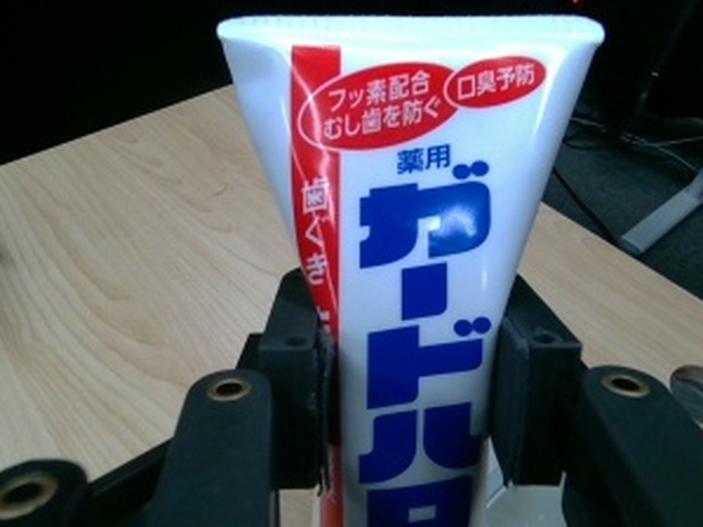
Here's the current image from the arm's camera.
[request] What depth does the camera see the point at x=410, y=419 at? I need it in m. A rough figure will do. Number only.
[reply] 0.08
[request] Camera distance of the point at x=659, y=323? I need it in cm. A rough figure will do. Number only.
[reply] 39
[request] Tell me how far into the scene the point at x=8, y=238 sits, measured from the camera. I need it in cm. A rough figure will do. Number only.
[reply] 41
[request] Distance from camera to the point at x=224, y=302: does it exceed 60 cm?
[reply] No
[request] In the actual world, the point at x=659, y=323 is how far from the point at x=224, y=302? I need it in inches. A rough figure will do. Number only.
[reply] 13
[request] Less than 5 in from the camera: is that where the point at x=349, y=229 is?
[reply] Yes
